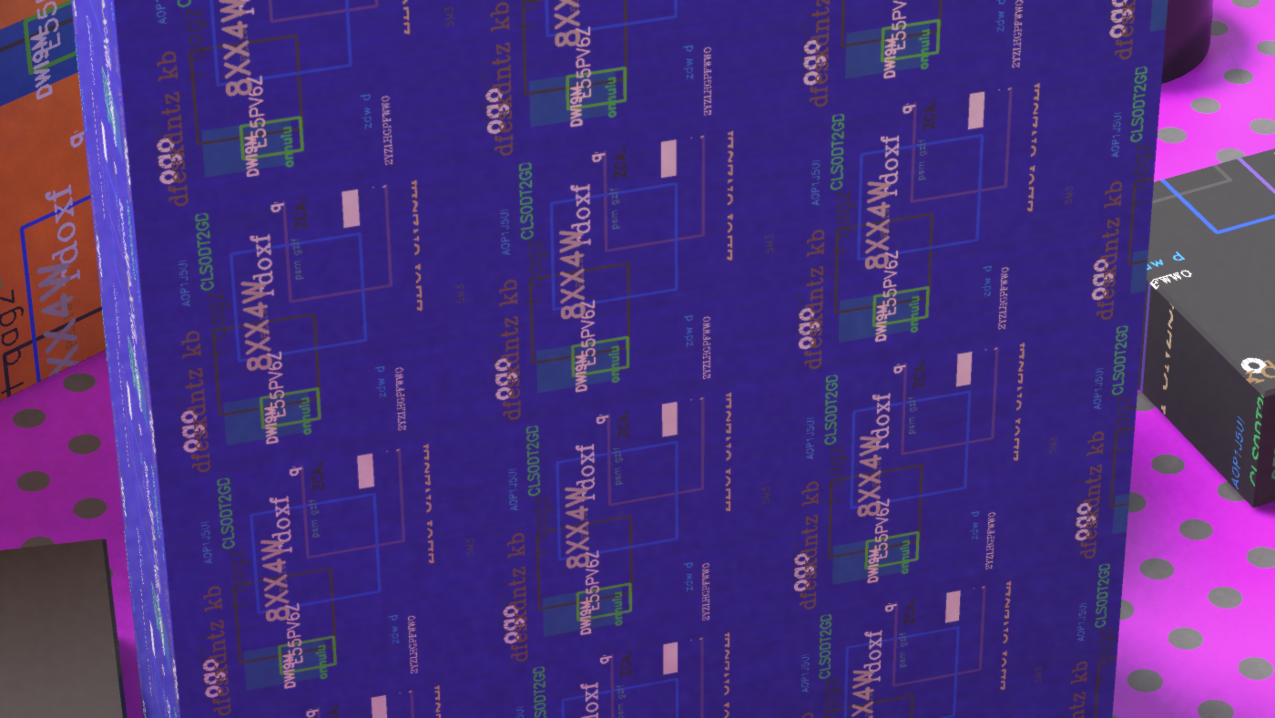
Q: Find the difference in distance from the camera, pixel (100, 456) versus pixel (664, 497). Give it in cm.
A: 15
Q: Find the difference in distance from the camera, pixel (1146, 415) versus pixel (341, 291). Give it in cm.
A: 20
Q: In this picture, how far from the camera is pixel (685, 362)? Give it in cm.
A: 69
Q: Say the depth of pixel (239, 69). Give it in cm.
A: 63
